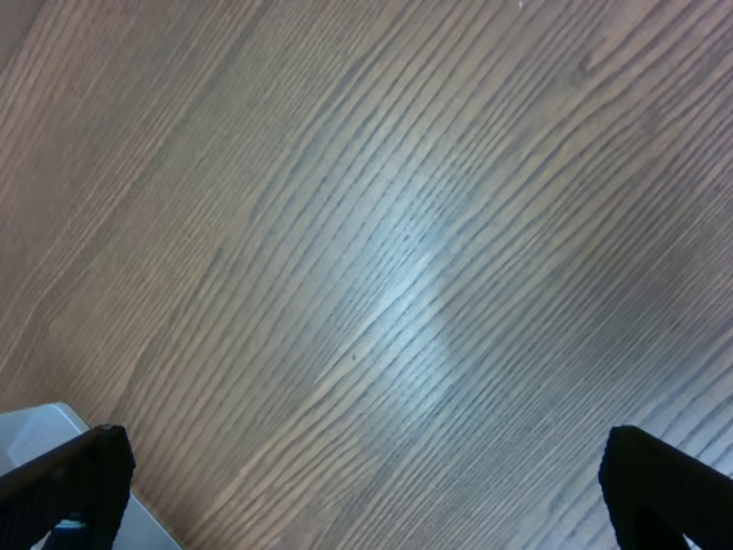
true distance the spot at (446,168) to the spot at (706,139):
15.1 centimetres
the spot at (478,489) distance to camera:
33.0 centimetres
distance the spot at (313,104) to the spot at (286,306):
14.5 centimetres
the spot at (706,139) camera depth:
29.1 centimetres
